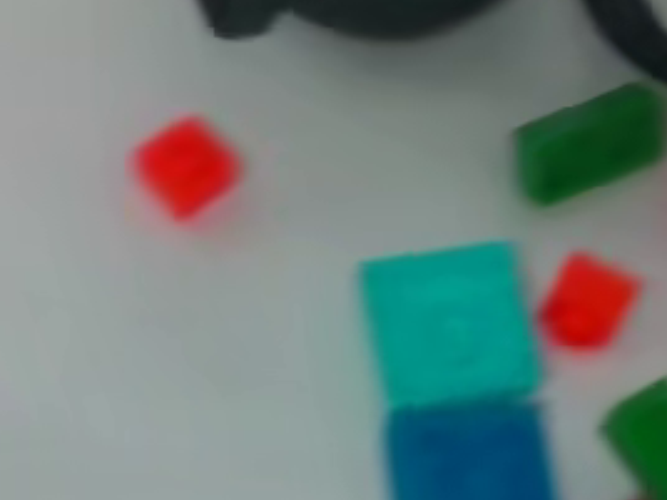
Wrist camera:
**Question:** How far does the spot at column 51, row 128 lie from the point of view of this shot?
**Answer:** 33.4 cm

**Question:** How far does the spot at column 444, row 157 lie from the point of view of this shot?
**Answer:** 34.0 cm

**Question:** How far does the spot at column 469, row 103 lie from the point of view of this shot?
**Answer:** 34.8 cm

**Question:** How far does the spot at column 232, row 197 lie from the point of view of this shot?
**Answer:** 32.8 cm

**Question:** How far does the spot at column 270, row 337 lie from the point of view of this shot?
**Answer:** 31.2 cm

